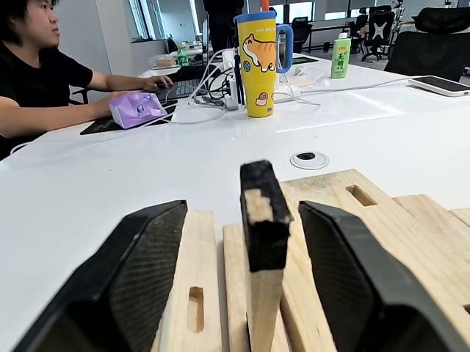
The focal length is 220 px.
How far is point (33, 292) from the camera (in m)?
0.20
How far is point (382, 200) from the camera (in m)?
0.22
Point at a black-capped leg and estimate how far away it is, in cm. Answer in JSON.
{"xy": [264, 214], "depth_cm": 6.4}
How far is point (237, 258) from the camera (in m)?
0.18
